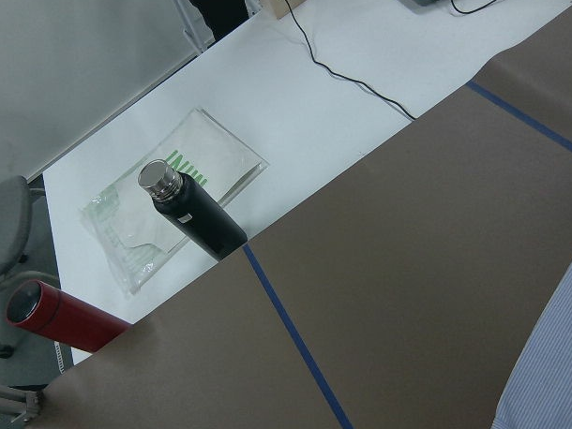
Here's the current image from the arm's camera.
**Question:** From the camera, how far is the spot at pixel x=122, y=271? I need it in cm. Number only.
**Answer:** 84.4

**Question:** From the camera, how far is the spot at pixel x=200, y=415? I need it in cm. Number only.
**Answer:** 52.7

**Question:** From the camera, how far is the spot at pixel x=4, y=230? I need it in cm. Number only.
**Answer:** 160.1

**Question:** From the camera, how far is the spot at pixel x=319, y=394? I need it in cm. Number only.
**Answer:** 48.6

